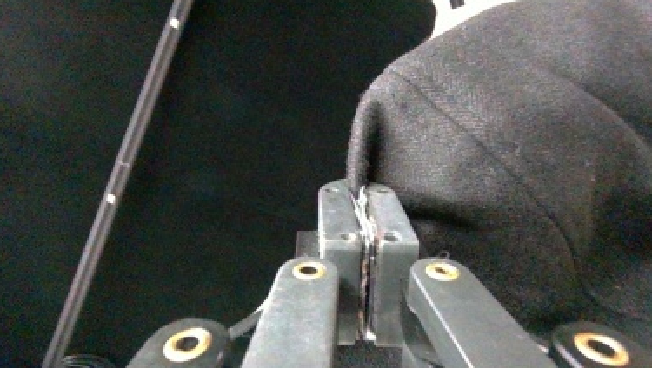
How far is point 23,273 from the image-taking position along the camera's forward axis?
1.082 metres

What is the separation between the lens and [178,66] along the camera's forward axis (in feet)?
3.679

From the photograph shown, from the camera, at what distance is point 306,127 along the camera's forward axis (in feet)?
4.329

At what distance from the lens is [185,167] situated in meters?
1.193

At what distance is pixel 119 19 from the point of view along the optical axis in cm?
103.0

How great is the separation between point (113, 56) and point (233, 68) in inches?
13.17

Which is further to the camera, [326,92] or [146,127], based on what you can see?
[326,92]

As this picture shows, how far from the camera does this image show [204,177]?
1223 mm

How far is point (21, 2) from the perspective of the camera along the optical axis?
0.945m

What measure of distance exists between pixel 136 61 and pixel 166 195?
40.5cm

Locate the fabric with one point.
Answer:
(425, 151)

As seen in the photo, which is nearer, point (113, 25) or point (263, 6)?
point (113, 25)

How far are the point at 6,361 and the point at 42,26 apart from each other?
3.246 feet

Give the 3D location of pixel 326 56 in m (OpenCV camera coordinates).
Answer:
(0.000, -0.436, 1.292)

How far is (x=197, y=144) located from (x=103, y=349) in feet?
2.466

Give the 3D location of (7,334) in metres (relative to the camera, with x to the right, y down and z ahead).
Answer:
(-0.949, 0.449, 1.104)

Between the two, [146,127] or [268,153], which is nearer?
[146,127]

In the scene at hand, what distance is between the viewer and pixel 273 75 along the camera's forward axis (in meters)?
1.239
